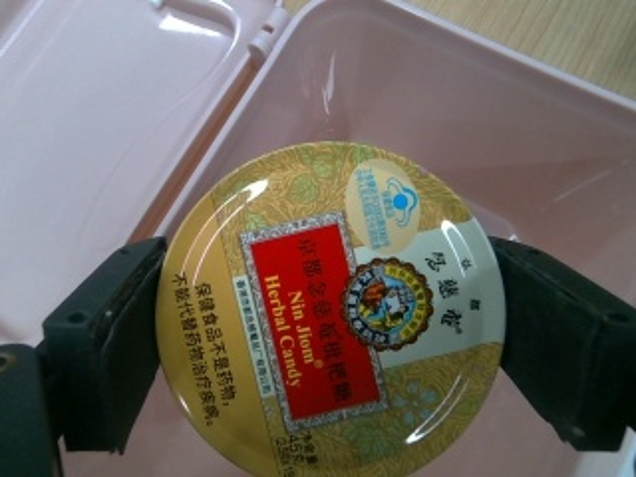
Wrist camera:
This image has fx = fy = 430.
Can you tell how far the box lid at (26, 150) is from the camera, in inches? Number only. 7.9
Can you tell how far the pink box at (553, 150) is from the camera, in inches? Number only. 8.0
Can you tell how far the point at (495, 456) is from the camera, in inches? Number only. 10.1
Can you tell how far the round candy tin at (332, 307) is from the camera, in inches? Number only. 3.1
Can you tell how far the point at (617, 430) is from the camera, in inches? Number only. 2.9
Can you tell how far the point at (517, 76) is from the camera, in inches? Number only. 6.9
